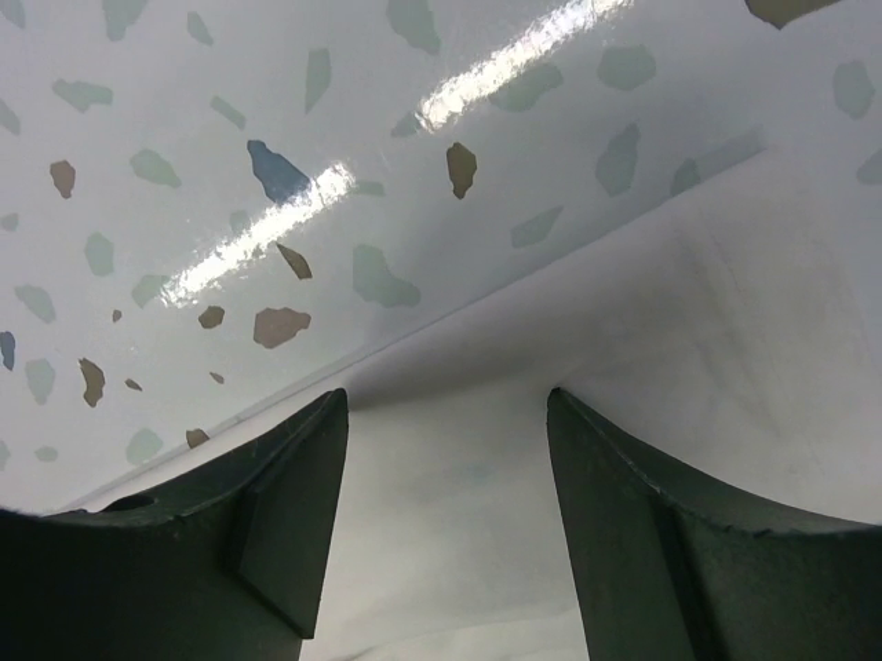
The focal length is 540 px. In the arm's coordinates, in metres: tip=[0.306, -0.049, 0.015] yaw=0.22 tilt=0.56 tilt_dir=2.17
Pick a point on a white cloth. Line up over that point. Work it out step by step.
White cloth: at (455, 523)
Going straight down, the gripper lands at: (453, 390)
Offset right in the image ≈ 0.000 m
Offset up in the image ≈ -0.049 m
Image right, in the arm's axes = (cos(yaw), sin(yaw)) = (cos(0.22), sin(0.22)) = (0.976, 0.218)
Image up, in the arm's axes = (-sin(yaw), cos(yaw)) = (-0.218, 0.976)
Move = offset right · image right + offset up · image up = 0.000 · (0.976, 0.218) + (-0.049) · (-0.218, 0.976) = (0.011, -0.048) m
Target = tip + move = (0.306, -0.049) + (0.011, -0.048) = (0.317, -0.097) m
Distance to move = √(0.011² + (-0.048)²) = 0.049 m
Lined up before moving (within 0.02 m)? 0.049 ≥ 0.02, so no
